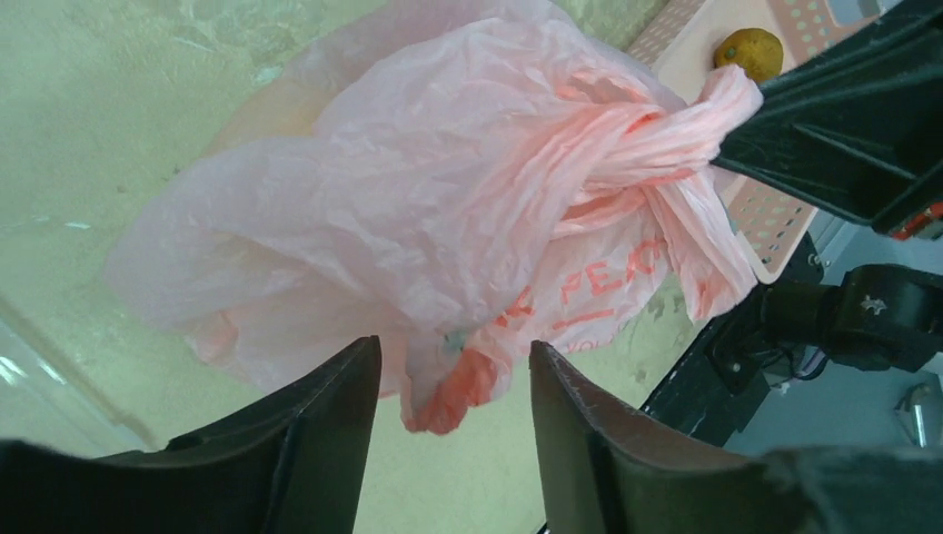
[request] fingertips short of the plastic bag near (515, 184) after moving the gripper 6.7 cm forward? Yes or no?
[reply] no
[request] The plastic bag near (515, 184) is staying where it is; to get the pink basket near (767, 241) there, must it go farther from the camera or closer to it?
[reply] closer
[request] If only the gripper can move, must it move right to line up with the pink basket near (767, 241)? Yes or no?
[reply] yes
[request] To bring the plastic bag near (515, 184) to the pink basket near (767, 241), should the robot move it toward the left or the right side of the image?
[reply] right
